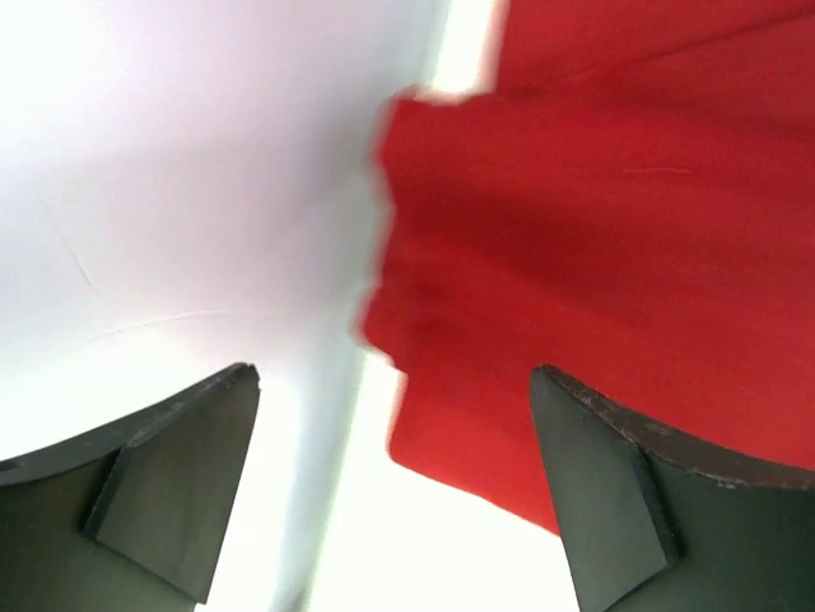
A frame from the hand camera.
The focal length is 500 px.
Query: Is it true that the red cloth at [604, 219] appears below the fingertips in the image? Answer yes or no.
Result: no
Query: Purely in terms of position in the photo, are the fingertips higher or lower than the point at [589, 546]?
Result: higher
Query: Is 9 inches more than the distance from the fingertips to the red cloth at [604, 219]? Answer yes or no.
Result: yes
